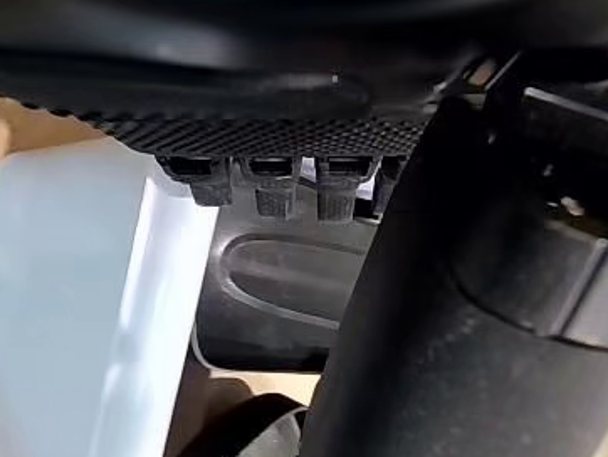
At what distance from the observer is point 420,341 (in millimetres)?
72

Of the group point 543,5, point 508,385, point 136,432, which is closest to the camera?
point 543,5

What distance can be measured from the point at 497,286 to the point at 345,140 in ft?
0.130

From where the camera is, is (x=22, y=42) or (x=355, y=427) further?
(x=355, y=427)

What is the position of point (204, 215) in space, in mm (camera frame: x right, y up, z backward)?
(-48, 5, -250)

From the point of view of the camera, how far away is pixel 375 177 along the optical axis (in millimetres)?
138

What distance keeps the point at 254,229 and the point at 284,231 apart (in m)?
0.024

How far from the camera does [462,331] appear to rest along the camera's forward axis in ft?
0.228

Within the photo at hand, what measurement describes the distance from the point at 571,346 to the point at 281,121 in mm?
54

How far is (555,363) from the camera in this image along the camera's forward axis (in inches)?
2.66

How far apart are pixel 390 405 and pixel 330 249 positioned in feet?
1.014

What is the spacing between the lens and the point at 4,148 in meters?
0.433

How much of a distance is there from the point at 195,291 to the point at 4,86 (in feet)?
0.649

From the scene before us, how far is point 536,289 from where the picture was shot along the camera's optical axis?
0.064 meters

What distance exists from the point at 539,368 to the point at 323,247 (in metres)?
0.313

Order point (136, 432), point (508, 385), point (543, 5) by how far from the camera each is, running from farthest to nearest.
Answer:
1. point (136, 432)
2. point (508, 385)
3. point (543, 5)

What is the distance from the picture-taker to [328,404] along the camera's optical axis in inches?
3.41

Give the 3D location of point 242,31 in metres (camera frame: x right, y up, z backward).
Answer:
(-0.006, 0.020, -0.053)

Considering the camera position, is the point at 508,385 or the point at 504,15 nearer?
the point at 504,15

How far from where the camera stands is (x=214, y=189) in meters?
0.147

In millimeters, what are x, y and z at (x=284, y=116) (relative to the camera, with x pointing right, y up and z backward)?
(-2, 15, -70)

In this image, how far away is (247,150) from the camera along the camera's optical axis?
0.335 feet

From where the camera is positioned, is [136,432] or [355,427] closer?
[355,427]
